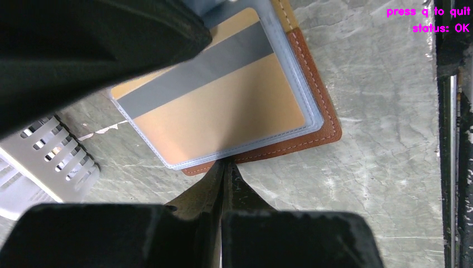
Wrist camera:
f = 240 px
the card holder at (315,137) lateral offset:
45 mm right
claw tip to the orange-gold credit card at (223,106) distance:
48 mm
